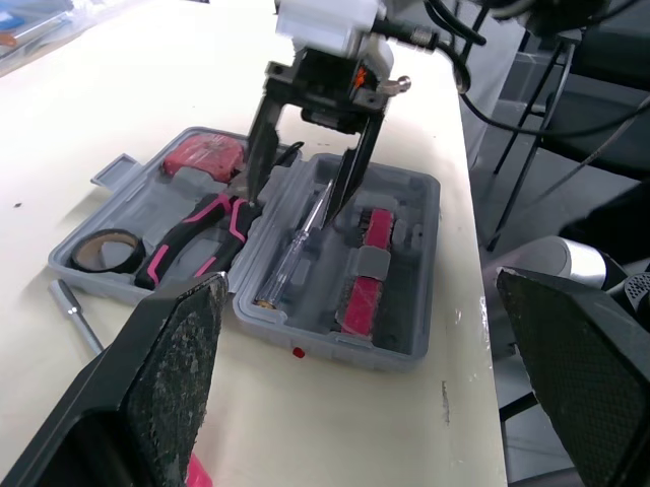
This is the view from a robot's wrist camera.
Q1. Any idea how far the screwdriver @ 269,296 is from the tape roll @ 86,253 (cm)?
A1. About 12.8 centimeters.

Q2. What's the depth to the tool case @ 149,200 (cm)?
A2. About 31.1 centimeters.

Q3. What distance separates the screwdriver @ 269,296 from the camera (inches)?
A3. About 9.7 inches.

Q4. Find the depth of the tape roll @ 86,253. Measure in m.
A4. About 0.262 meters.

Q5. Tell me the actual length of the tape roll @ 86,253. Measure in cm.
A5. About 4.7 centimeters.

